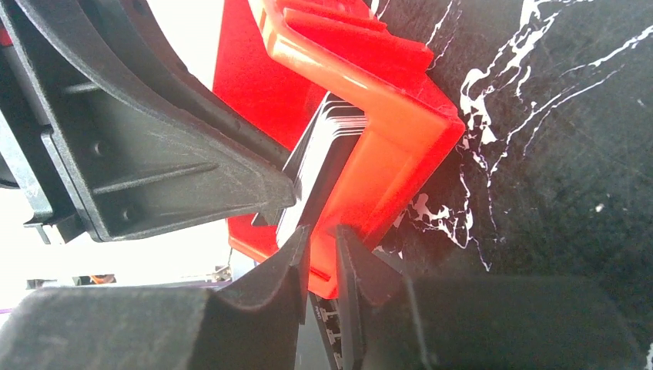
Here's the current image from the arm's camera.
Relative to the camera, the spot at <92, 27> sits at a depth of 0.123 m.
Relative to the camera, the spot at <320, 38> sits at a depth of 0.121 m.
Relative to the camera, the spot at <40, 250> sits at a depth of 0.539 m.
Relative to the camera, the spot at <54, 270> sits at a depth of 0.575 m.
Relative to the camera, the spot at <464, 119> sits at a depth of 0.134 m.
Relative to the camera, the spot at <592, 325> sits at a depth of 0.031 m.
